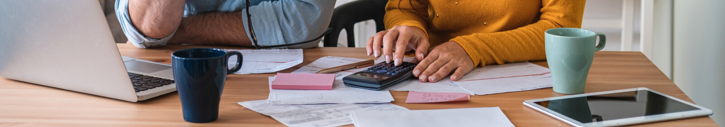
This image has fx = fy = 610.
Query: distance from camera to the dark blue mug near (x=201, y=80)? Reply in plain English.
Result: 75.1 centimetres from the camera.
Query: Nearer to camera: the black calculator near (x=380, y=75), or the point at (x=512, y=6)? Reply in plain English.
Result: The black calculator near (x=380, y=75) is in front.
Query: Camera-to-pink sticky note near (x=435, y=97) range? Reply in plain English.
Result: Looks like 91.9 centimetres.
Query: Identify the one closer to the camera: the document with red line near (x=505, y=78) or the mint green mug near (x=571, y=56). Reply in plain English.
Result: The closer one is the mint green mug.
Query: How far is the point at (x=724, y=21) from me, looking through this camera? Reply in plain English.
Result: Around 133.0 centimetres.
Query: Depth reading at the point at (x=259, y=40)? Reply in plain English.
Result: Roughly 144.5 centimetres.
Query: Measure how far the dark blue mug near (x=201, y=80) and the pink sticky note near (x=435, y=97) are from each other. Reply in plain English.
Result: I get 35.1 centimetres.
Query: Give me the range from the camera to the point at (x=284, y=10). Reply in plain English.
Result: I'd say 144.0 centimetres.
